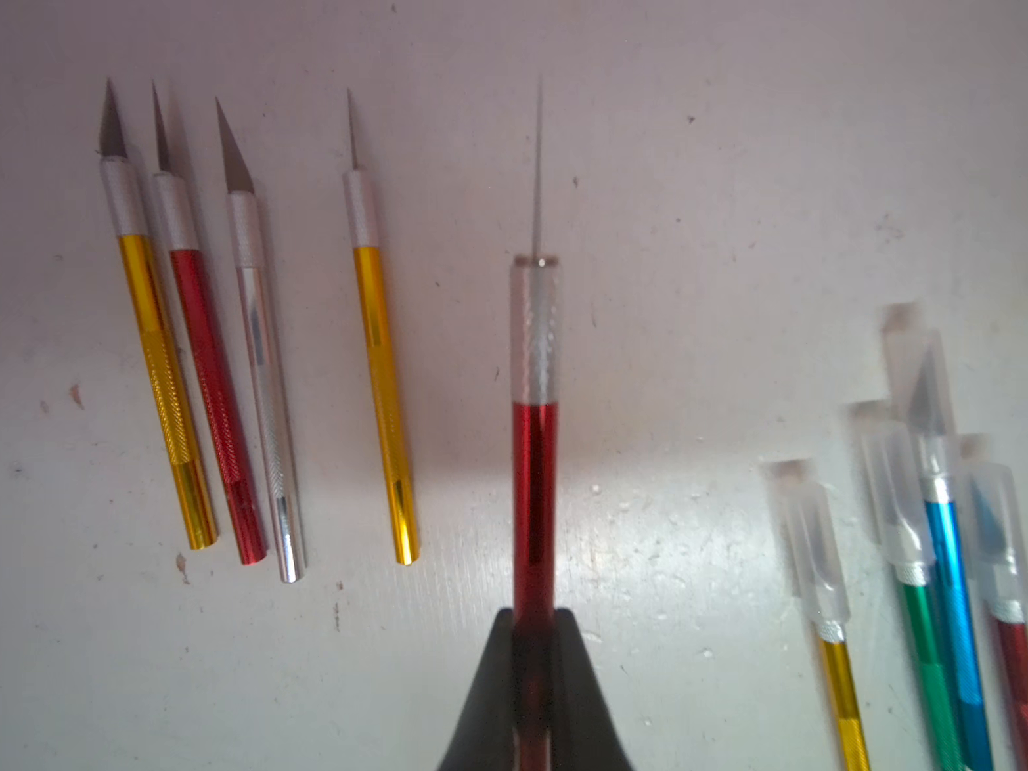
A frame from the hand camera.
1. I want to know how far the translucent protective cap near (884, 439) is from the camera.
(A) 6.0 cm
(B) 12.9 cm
B
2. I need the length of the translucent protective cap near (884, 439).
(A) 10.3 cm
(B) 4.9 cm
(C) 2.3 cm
B
